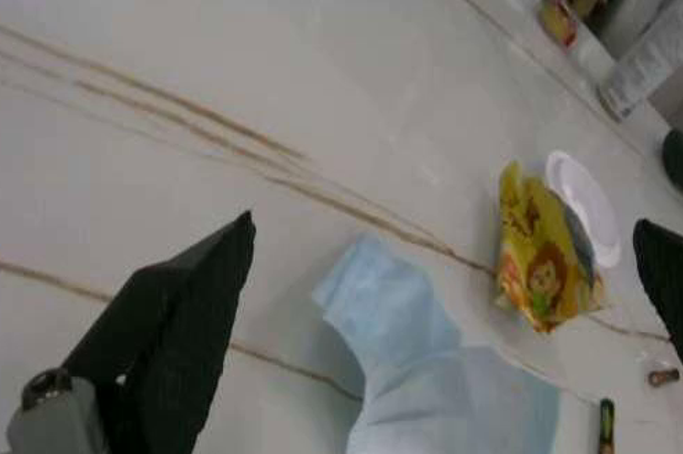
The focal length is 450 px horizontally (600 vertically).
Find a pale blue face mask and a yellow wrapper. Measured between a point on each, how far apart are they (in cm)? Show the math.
Pale blue face mask: at (450, 436), depth ≈ 23.0 cm
Yellow wrapper: at (546, 276), depth ≈ 29.9 cm
Gap in the image plane ≈ 9.1 cm
Depth gap = 29.9 - 23.0 = 6.9 cm
Total distance = √(gap in the image plane² + depth gap²) = √(9.1² + 6.9²) = 11.4 cm
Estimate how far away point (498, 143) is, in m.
0.384
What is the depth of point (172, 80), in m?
0.214
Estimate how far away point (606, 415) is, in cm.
31.5
